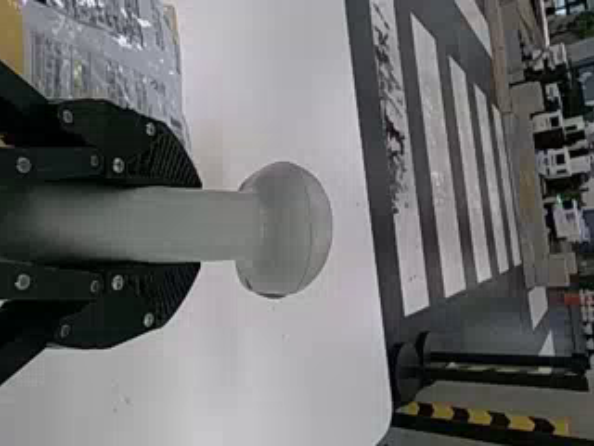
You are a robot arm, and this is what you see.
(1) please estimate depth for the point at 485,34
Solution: The point at 485,34 sits about 5564 mm away.
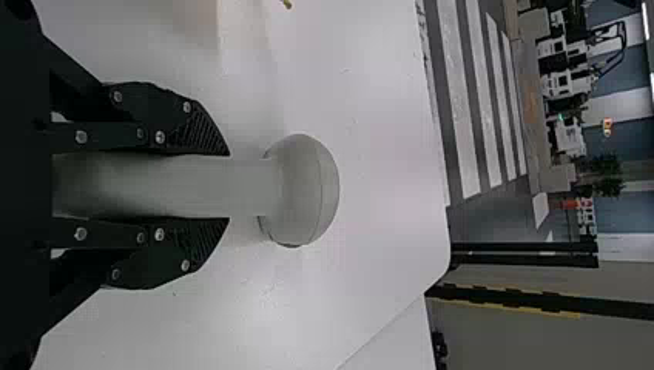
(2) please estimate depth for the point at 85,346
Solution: The point at 85,346 sits about 157 mm away.
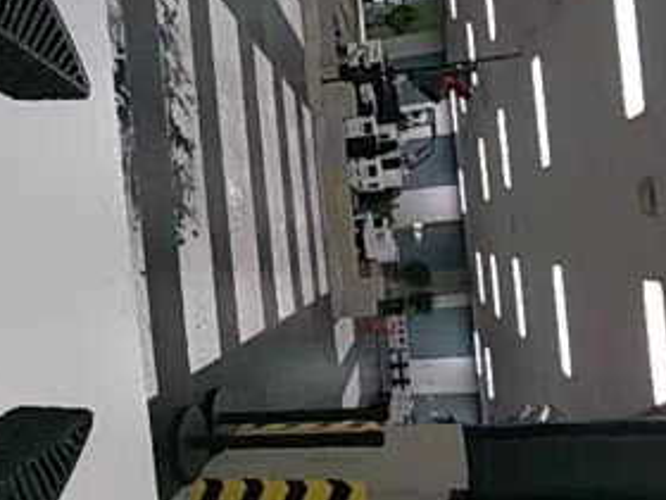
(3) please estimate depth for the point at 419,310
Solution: The point at 419,310 sits about 14452 mm away.
